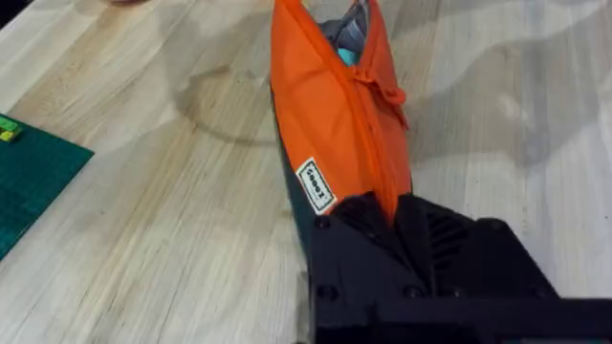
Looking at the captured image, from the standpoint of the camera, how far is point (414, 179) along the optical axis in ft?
0.950

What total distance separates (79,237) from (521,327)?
11.16 inches

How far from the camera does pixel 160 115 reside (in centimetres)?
32.1

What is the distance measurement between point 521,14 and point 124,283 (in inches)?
19.00

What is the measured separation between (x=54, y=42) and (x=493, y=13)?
48.4 centimetres

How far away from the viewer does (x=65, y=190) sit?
281 millimetres

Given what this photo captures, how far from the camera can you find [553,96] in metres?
0.337

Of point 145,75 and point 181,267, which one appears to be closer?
point 181,267

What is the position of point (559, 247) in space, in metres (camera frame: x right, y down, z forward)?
(0.193, 0.054, 0.261)

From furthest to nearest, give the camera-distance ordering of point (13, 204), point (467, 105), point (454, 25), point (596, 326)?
point (454, 25) > point (467, 105) > point (13, 204) > point (596, 326)

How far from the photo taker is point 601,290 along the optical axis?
246 mm

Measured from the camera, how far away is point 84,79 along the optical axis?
342 millimetres

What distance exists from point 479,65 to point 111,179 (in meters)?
0.365

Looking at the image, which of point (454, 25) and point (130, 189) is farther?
point (454, 25)

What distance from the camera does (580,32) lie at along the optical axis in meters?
0.384

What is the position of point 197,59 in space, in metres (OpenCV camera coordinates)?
(-0.109, -0.119, 0.357)

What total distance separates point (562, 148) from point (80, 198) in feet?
1.343

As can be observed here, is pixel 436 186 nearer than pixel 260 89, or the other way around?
pixel 436 186

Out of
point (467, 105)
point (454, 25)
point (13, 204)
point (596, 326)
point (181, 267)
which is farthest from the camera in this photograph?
point (454, 25)

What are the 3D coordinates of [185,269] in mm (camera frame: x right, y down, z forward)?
(-85, 68, 251)

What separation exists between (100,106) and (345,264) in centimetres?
30.6

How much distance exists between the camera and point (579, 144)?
308 millimetres

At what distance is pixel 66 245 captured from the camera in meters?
0.259
